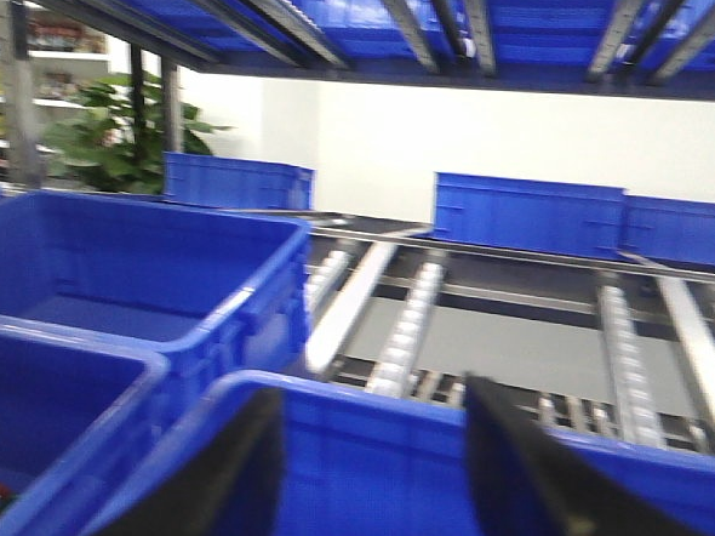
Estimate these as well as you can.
1. Give me the range from the camera to the spot at pixel (509, 183). I need it in feet. Just the number.
4.6
2. Compute the depth of the spot at pixel (571, 80) in camera coordinates. I need it in feet. Just the number.
6.3
3. closer to camera: the spot at pixel (308, 68) or the spot at pixel (114, 314)?
spot at pixel (114, 314)
4. Tell me how far it is between the spot at pixel (152, 252) and the spot at pixel (509, 183). I need it in feet. Just the number.
2.9
5. I need to know: is the spot at pixel (636, 199) nearer the camera than the spot at pixel (152, 252) is?
nope
6. How far does the spot at pixel (11, 525) lie from the point of view of this shot in feet? Just the number.
1.1
